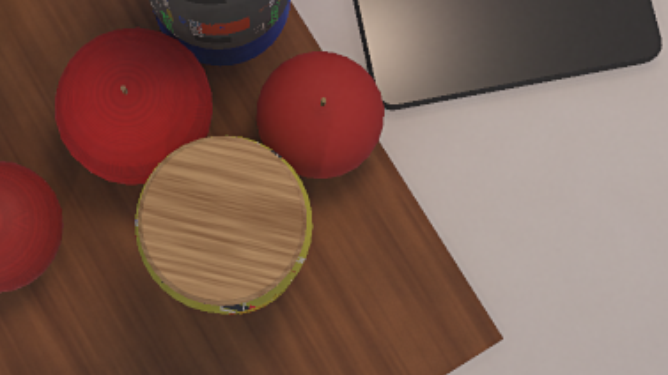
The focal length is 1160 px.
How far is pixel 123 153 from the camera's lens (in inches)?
21.84

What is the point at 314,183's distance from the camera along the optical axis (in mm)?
624

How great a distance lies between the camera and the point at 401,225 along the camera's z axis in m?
0.624

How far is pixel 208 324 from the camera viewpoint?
61.2cm

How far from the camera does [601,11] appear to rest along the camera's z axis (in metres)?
0.638

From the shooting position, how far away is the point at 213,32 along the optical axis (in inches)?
21.78

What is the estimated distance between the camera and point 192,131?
1.860ft

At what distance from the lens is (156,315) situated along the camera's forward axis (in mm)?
611

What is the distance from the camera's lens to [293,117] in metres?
0.569
